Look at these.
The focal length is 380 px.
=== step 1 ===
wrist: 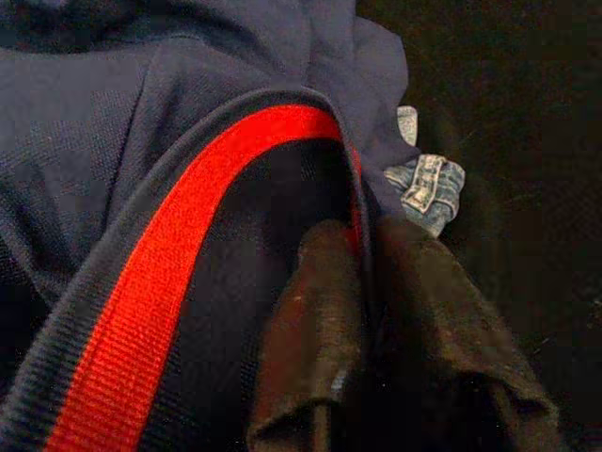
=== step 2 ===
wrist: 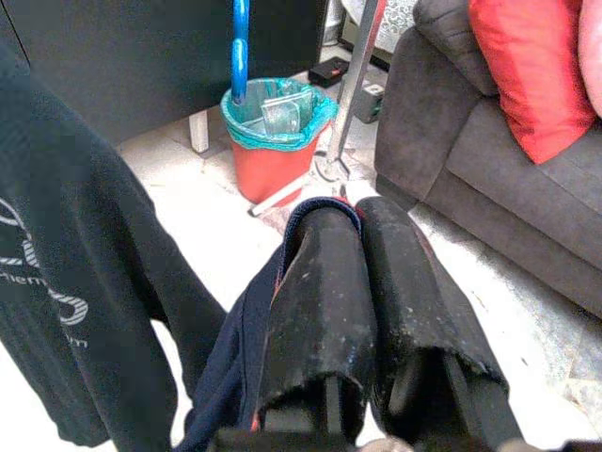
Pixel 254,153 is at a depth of 86.1 cm.
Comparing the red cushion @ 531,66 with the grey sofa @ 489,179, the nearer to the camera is the red cushion.
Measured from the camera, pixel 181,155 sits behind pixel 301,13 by 15.0 cm.
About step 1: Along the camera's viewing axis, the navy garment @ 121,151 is 8.3 cm out.
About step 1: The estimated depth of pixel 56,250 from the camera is 7.8 cm.
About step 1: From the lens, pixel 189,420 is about 6.6 cm away.
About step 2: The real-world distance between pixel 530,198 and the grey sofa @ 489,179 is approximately 8.5 cm.
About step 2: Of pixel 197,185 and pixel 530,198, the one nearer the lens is pixel 530,198.
